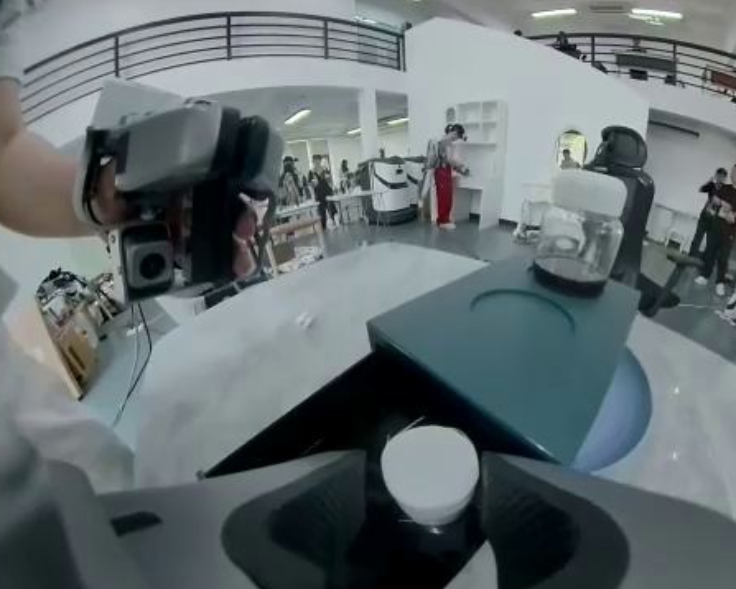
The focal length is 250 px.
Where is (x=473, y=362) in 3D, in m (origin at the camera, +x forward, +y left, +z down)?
(0.131, -0.061, 0.039)

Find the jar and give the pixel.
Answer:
(430, 476)

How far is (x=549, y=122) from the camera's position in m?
2.454

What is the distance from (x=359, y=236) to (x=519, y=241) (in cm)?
227.5

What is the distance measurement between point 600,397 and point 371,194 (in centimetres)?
411.8

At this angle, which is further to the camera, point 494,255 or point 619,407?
point 494,255

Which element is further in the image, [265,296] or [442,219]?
[442,219]

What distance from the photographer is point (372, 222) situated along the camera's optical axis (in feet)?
13.580

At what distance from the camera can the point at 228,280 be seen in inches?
6.16

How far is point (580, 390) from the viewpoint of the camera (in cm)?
9.4

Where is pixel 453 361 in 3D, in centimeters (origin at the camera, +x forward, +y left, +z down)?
(13.5, -4.9, 3.9)

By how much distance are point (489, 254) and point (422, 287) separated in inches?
101.25

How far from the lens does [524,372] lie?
11.6cm

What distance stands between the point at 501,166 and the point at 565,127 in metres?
1.063

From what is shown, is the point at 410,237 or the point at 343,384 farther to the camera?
the point at 410,237

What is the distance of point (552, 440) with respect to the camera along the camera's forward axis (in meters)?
0.078

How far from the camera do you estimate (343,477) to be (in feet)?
0.235

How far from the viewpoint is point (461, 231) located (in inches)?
136.97
